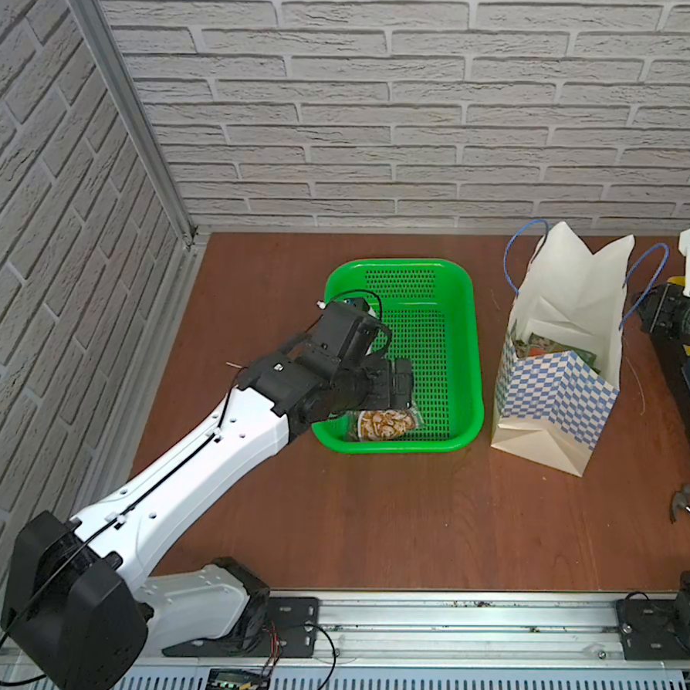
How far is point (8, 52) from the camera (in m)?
0.72
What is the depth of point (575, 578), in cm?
80.4
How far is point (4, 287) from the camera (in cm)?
72.1
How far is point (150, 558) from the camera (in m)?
0.43
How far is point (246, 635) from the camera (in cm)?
66.2
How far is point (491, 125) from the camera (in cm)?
105.9
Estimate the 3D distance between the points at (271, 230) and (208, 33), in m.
0.43
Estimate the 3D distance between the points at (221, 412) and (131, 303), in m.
0.65
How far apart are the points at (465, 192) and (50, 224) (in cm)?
74.0
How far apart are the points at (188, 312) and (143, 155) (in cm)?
31.4
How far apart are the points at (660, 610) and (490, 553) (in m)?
0.24
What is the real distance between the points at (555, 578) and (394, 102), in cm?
82.4
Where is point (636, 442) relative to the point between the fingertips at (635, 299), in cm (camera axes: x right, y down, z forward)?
6.7, 24.3, 17.5
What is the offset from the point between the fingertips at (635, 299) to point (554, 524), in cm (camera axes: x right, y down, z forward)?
-8.6, 34.7, 10.2
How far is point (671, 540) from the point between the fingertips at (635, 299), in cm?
38.3
